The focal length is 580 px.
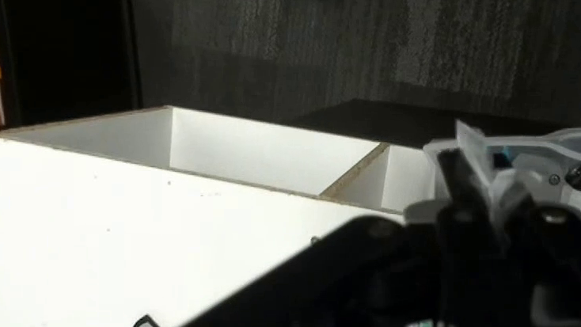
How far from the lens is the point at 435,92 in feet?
3.819

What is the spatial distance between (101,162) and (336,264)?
0.425 metres

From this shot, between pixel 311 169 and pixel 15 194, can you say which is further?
pixel 311 169

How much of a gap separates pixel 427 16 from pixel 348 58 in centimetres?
18.4

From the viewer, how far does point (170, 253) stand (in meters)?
0.493

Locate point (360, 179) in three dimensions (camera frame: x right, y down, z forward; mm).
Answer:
(69, 15, 563)

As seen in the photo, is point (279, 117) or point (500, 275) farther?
point (279, 117)

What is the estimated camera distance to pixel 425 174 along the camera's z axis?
70.5 cm

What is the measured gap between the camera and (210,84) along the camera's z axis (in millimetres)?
1334

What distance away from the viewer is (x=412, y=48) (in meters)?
1.166

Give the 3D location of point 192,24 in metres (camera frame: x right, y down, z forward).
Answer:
(-0.211, -0.306, 1.323)

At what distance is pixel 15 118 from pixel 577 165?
100.6 centimetres

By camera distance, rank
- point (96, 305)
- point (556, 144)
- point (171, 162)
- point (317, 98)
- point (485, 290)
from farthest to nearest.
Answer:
point (317, 98)
point (171, 162)
point (96, 305)
point (556, 144)
point (485, 290)

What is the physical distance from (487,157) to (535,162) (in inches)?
4.93

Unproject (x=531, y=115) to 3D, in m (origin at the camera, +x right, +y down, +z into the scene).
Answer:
(0.479, -0.095, 1.106)

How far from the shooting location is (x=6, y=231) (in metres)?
0.543

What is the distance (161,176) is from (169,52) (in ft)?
3.025

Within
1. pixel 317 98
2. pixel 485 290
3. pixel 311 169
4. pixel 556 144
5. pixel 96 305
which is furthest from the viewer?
pixel 317 98

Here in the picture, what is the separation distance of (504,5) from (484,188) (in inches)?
41.74

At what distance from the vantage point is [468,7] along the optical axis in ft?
3.654

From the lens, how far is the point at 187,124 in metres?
0.806

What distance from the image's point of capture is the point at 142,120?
0.748 metres

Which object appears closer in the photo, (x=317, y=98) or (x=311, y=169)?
(x=311, y=169)
